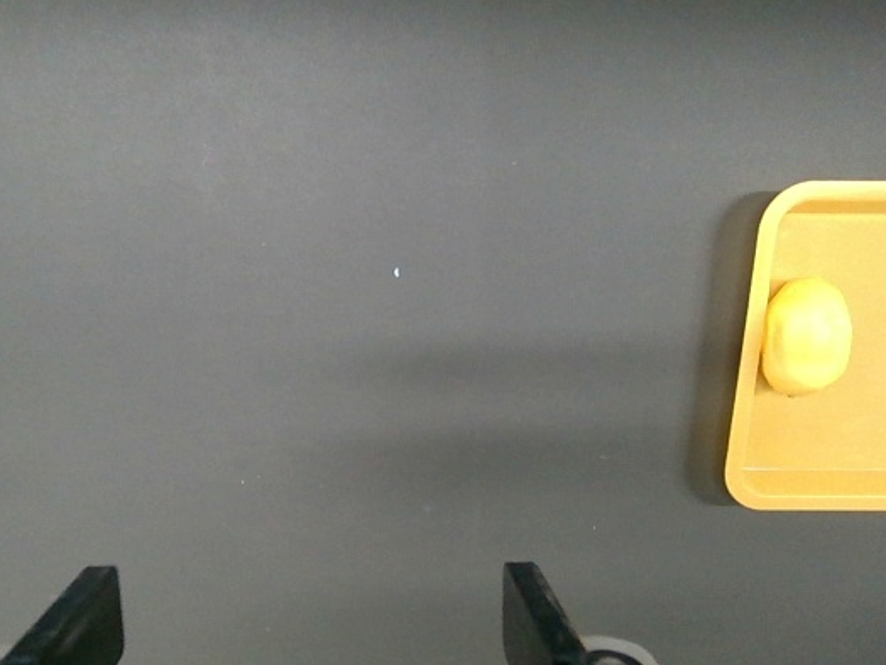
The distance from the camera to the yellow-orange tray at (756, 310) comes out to 50 centimeters.
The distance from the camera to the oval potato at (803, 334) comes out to 48 centimeters.
